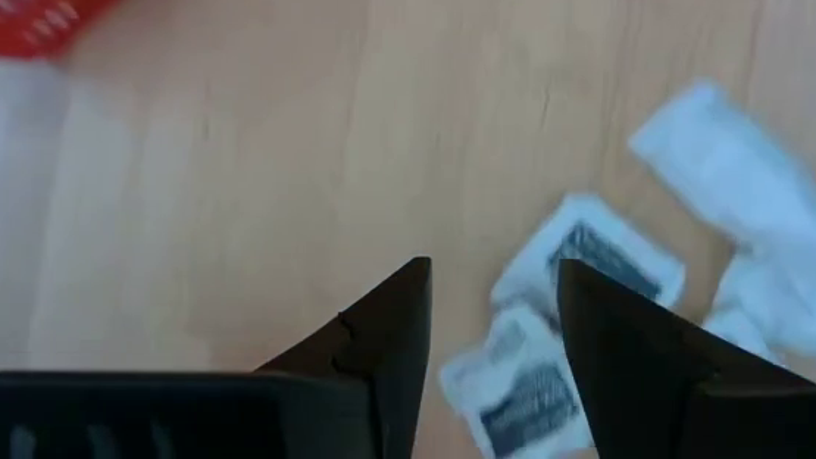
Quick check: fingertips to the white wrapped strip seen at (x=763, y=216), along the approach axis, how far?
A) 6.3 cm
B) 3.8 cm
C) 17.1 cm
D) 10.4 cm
A
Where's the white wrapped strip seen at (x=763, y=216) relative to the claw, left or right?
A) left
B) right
B
